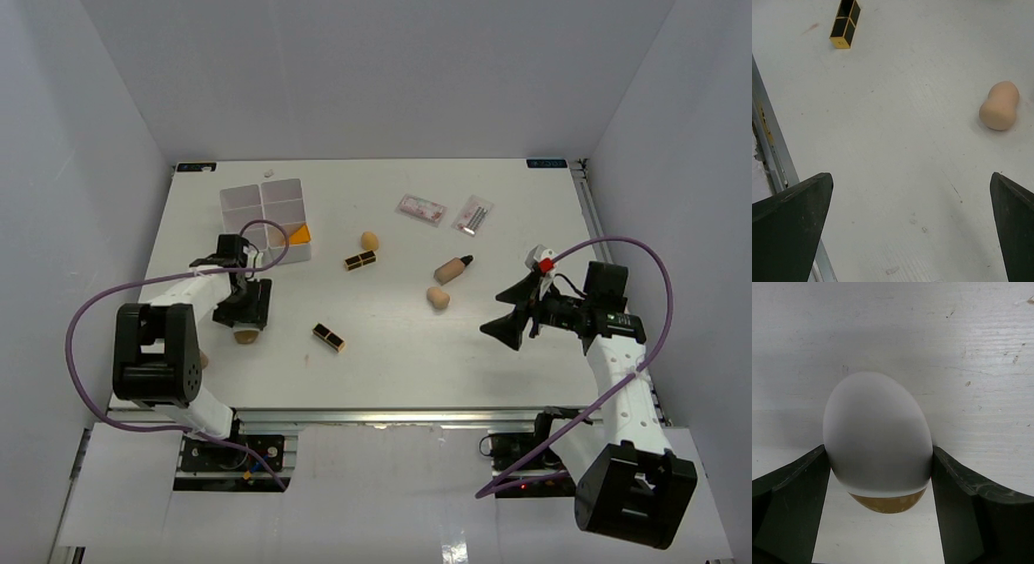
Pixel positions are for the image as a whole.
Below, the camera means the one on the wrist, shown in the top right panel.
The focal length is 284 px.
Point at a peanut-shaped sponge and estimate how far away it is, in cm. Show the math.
Pixel: (998, 106)
Edges: (990, 127), (1014, 85)
Apparent size = sqrt((1014 - 990)**2 + (127 - 85)**2) = 48 px
Physical size ~ 5.3 cm
Depth = focal length * physical size / apparent size = 284 * 5.3 / 48 = 31.4 cm
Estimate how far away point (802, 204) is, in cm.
11.4
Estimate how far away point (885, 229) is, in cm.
30.3
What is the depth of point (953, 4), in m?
0.40
